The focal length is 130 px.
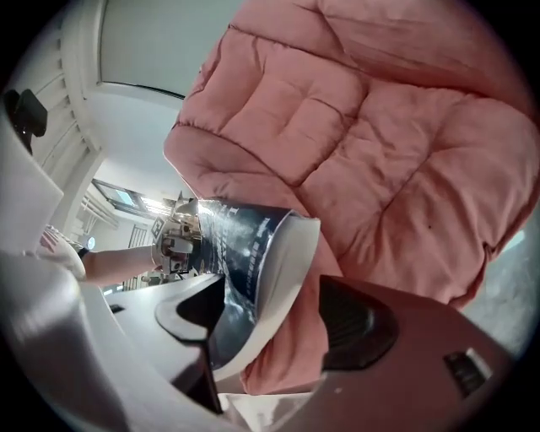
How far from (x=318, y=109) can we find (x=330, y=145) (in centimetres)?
9.6

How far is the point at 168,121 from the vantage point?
3.168 ft

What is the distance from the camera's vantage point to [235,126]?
30.6 centimetres

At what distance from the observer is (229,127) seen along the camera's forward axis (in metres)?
0.310

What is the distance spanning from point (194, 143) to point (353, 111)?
41.8cm

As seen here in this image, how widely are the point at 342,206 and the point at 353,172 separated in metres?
0.074

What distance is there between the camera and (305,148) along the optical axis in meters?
0.282

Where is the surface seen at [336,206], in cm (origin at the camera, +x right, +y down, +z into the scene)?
(12.4, -1.4, 22.1)

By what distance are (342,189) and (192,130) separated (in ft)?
1.433

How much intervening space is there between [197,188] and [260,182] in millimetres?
156

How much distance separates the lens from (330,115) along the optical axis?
0.788ft

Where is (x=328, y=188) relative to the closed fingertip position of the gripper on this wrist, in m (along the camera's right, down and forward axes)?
(0.126, -0.104, 0.134)

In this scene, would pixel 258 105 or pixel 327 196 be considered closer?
pixel 327 196

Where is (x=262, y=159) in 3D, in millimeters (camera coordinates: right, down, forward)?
(-18, -142, 313)

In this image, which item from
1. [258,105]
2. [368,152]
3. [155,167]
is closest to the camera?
[368,152]

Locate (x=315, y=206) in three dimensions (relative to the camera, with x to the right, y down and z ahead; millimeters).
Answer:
(92, -15, 249)

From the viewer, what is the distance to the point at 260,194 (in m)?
0.226

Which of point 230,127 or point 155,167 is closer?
point 230,127

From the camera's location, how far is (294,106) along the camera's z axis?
27.0cm

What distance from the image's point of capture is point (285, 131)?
293 mm

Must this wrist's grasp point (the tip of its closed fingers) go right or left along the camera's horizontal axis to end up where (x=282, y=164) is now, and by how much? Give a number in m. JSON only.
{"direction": "right", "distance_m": 0.038}

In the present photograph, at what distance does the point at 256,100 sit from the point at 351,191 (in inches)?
13.13

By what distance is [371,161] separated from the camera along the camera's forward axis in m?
0.199

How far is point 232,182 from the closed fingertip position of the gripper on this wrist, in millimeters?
190

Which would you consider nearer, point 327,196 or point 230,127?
point 327,196

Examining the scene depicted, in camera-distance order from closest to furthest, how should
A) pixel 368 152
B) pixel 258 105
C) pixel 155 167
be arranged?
pixel 368 152
pixel 258 105
pixel 155 167
